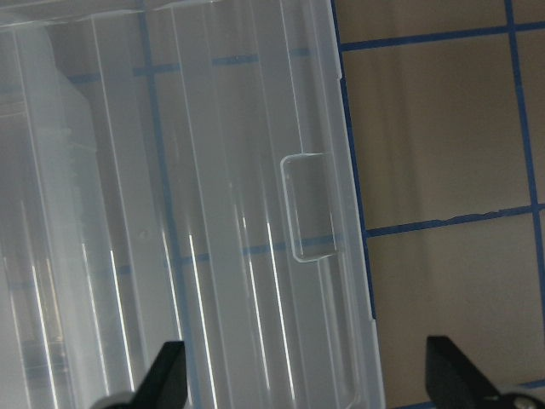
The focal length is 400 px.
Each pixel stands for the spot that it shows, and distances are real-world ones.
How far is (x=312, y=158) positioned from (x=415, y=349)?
0.288 meters

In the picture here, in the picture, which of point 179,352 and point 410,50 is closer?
point 179,352

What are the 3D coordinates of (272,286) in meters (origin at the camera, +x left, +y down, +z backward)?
(0.003, 0.105, -0.508)

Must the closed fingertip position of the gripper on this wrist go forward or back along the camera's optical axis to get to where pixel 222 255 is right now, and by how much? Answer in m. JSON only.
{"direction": "forward", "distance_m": 0.342}

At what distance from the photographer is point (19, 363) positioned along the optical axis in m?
0.484

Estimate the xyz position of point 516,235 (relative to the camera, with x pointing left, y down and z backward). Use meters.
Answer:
(-0.325, 0.042, -0.530)

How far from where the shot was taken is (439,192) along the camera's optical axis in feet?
1.706

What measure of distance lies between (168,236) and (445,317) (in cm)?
37.9

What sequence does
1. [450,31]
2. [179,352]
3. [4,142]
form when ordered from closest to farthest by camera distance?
[179,352] < [4,142] < [450,31]

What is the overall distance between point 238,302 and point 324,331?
117 mm

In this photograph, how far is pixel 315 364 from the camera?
0.515m

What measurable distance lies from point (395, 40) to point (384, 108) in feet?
0.291

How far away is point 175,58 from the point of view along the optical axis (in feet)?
1.610

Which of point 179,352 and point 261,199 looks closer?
point 179,352

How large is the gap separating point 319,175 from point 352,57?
15.7cm

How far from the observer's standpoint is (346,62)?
1.660 ft

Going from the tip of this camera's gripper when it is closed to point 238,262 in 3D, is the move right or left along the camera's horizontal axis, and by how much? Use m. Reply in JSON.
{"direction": "left", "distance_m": 0.057}

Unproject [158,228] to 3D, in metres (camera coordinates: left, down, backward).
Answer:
(0.144, 0.030, -0.496)

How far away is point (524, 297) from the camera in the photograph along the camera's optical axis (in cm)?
53.4

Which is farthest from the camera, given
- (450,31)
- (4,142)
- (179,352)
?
(450,31)

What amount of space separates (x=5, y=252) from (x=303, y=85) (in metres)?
0.421

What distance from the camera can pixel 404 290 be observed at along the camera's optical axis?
521mm

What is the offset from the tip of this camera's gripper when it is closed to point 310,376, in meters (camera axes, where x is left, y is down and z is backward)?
(-0.035, 0.165, -0.355)

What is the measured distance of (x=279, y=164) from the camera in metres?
0.504

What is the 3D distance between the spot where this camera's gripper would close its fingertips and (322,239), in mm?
355

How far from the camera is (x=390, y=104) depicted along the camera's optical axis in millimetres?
512

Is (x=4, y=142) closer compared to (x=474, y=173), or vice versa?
(x=4, y=142)
